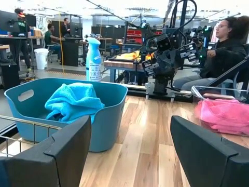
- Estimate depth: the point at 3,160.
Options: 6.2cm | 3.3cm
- 3.3cm
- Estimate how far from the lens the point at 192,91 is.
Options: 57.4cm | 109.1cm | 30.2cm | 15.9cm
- 57.4cm
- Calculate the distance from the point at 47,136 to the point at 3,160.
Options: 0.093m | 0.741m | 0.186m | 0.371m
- 0.371m
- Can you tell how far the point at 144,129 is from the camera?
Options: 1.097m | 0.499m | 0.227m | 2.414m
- 0.499m
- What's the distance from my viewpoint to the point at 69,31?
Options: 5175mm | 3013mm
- 5175mm
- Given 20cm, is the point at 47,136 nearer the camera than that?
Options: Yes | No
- No
